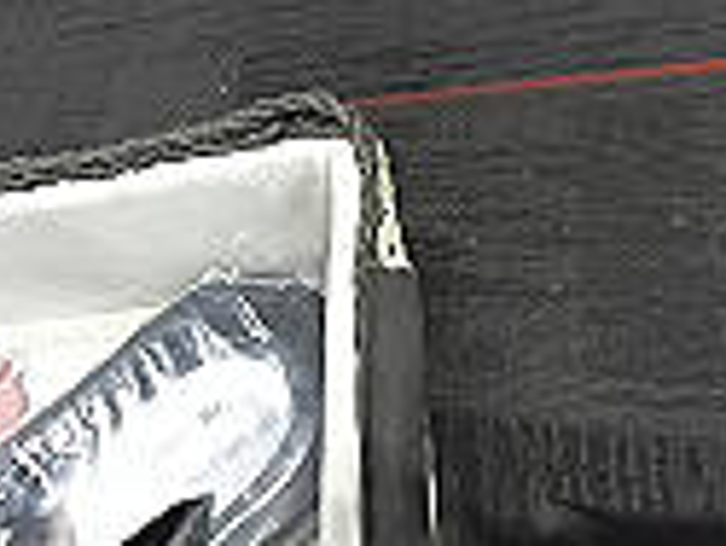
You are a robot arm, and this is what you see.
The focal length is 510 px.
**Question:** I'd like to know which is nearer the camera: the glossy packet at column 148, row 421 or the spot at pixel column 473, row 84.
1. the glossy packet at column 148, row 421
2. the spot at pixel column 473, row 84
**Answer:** 1

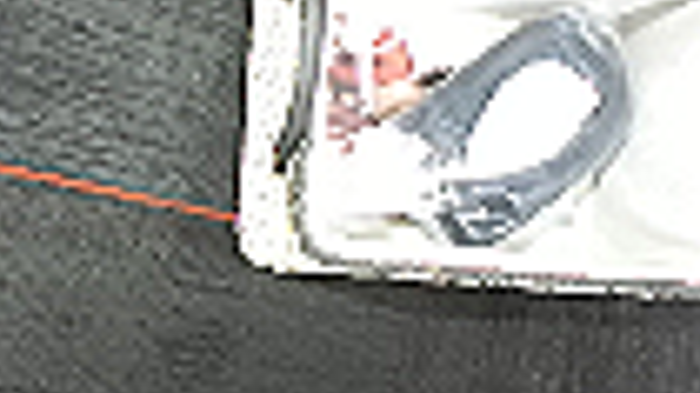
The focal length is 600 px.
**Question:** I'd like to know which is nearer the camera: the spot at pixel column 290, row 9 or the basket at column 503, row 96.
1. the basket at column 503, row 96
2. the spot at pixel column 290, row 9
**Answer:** 2

